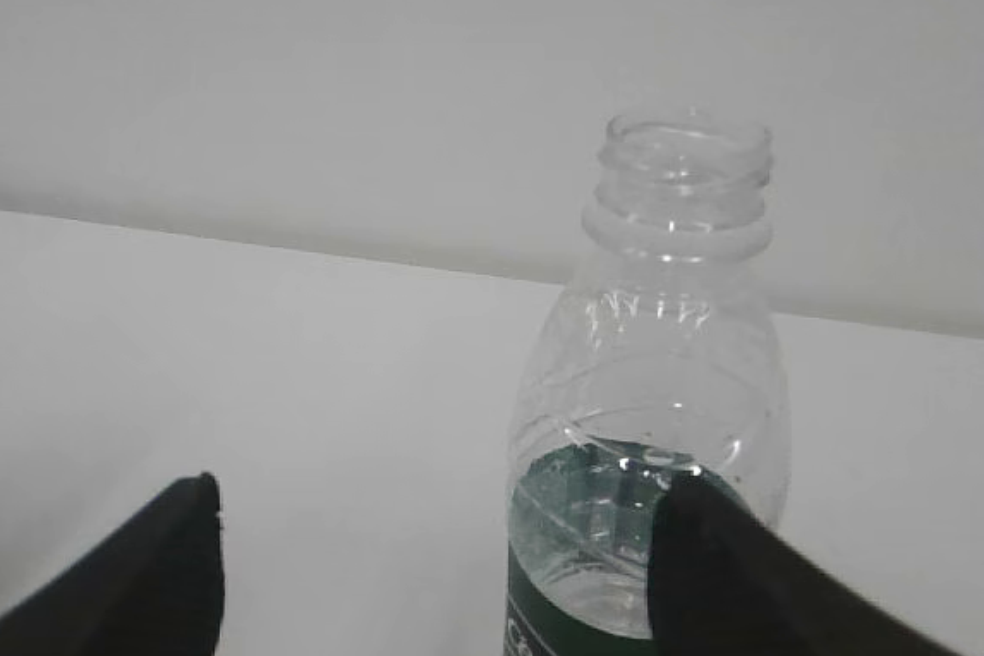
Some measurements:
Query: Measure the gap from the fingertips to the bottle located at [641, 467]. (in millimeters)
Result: 61 mm.
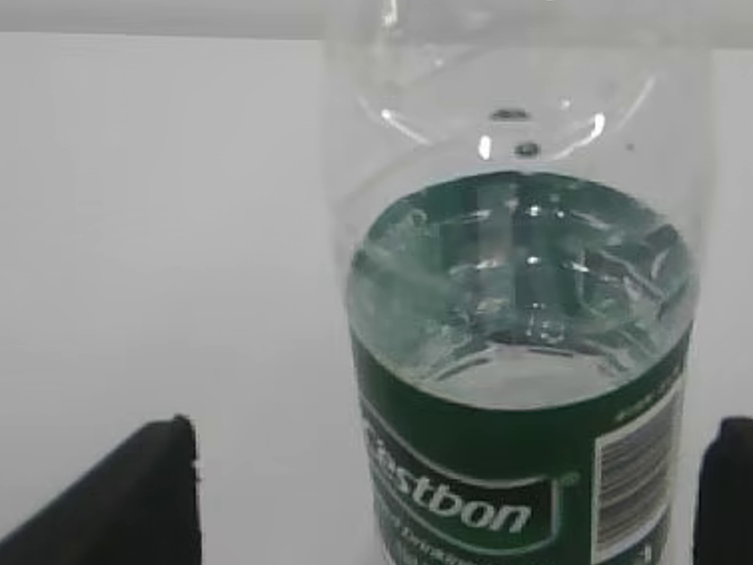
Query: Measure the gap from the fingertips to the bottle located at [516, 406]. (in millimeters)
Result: 22 mm.
